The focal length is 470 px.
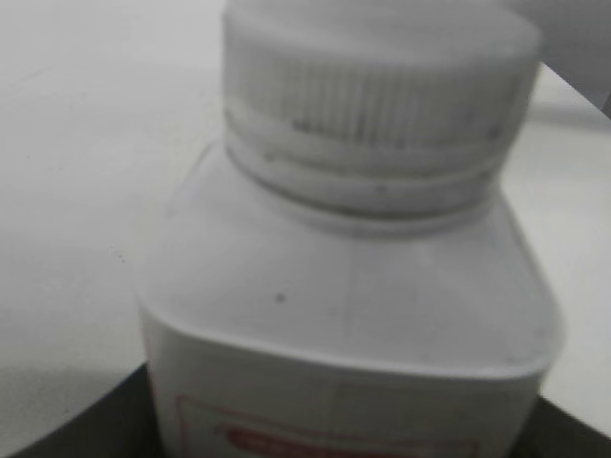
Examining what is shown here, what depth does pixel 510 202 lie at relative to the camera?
24.5 cm

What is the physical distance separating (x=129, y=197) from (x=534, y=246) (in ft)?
0.61

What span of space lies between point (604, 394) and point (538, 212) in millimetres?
105

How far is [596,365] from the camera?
166 millimetres

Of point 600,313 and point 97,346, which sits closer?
point 97,346

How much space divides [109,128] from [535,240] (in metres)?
0.23

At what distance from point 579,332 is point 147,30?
0.38m

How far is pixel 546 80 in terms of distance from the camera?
40.6 cm

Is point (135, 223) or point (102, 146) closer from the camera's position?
point (135, 223)

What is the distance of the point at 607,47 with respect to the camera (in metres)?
0.58

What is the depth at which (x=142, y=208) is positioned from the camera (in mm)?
209

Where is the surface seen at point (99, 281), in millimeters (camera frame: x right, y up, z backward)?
(-75, -25, -171)

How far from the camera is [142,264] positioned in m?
0.18

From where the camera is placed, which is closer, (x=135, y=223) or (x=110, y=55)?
(x=135, y=223)

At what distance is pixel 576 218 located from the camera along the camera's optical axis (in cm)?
23.9

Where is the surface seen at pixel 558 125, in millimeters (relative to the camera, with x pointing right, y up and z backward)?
(177, 62, -331)

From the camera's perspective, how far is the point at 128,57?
0.35 m
